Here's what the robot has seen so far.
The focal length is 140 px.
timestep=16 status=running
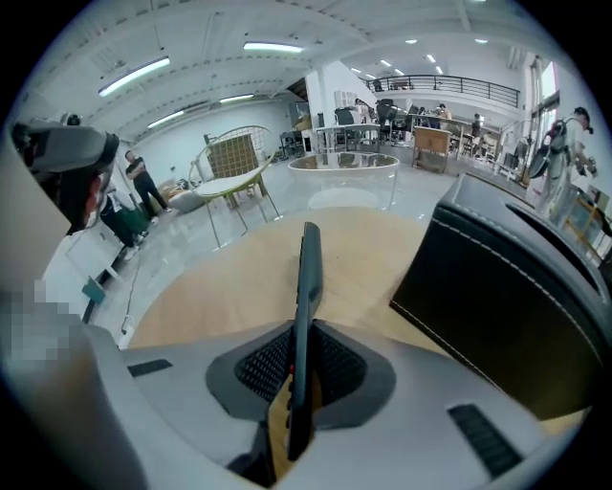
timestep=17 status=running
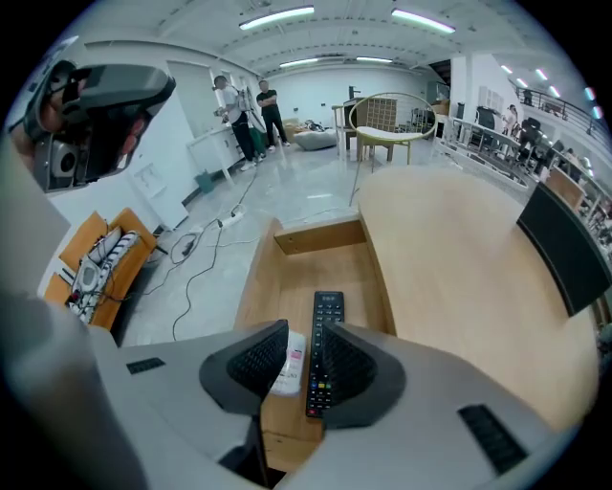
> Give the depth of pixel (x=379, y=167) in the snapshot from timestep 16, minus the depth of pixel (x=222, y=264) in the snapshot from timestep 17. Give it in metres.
-0.33 metres
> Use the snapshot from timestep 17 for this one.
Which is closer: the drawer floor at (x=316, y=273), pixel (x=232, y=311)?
the drawer floor at (x=316, y=273)
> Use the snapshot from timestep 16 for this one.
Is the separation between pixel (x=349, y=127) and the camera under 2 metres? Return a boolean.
false
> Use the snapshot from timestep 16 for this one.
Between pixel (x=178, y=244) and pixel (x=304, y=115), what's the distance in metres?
5.43 metres
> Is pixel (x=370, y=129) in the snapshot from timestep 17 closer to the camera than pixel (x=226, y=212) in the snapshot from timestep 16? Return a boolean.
true
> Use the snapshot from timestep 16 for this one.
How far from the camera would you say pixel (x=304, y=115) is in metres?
3.94 metres
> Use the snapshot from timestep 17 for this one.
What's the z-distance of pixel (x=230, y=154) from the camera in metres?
2.05 metres
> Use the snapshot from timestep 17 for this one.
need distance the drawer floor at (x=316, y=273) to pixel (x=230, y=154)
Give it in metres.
2.73 metres
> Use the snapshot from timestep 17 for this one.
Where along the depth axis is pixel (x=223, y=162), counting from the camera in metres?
1.88 metres
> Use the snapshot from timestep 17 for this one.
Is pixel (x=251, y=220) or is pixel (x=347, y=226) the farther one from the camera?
pixel (x=251, y=220)
